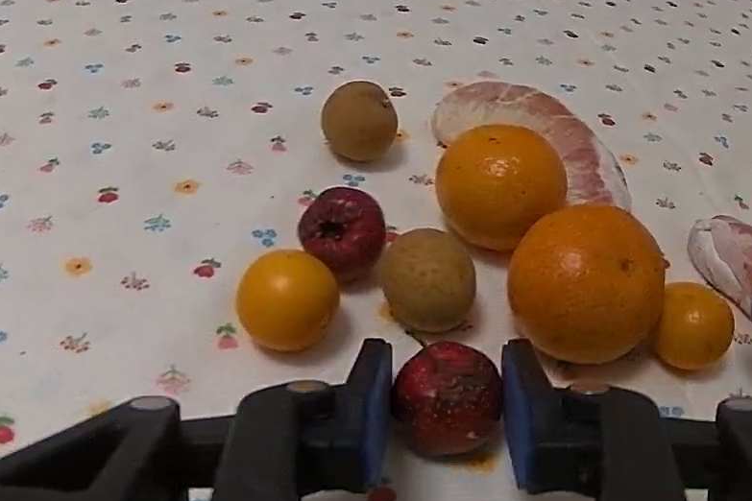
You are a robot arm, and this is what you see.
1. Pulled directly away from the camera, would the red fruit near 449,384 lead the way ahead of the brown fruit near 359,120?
no
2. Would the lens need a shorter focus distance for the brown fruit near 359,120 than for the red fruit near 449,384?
no
